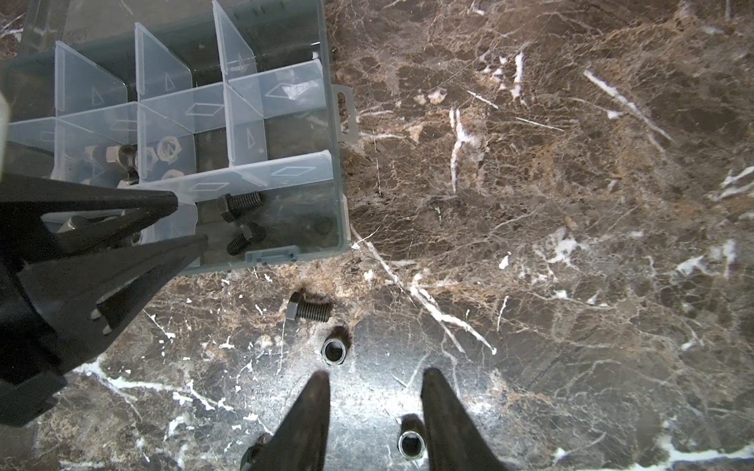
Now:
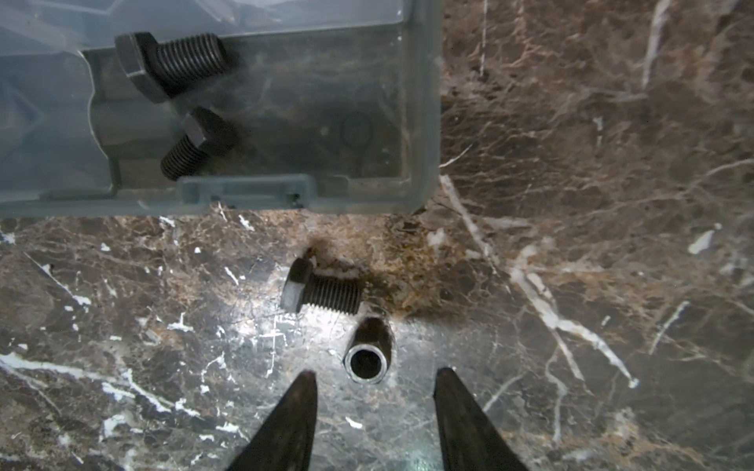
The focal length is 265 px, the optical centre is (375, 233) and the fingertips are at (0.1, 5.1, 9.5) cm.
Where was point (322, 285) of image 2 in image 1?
[307, 305]
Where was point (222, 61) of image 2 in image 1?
[260, 201]
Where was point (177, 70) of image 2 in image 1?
[240, 207]
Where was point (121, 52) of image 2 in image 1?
[218, 204]
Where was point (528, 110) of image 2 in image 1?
[404, 208]
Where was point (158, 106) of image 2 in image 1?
[229, 223]
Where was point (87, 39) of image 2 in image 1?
[198, 198]
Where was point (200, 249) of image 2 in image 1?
[242, 295]
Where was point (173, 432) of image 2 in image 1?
[214, 425]
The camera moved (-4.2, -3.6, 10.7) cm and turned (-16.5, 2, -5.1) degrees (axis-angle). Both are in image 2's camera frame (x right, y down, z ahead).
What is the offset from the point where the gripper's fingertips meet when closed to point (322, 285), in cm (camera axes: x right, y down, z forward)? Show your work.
In image 1: (307, 305)
Lens distortion: small, but non-square pixels can throw off triangulation
Estimated depth ≈ 12.0 cm
Right of the camera ≈ -2.4 cm
Down from the camera ≈ 2.2 cm
Offset = (right, down, depth) - fingertips = (-2.4, 2.2, 12.0) - (0.1, 5.1, 9.5) = (-2.5, -2.9, 2.5) cm
Between the fingers? no
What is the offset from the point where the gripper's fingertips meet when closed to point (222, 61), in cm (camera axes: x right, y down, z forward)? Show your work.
In image 1: (260, 201)
Lens distortion: small, but non-square pixels can throw off triangulation
Estimated depth ≈ 10.9 cm
Right of the camera ≈ -6.3 cm
Down from the camera ≈ -6.6 cm
Offset = (right, down, depth) - fingertips = (-6.3, -6.6, 10.9) - (0.1, 5.1, 9.5) = (-6.4, -11.7, 1.4) cm
Between the fingers? no
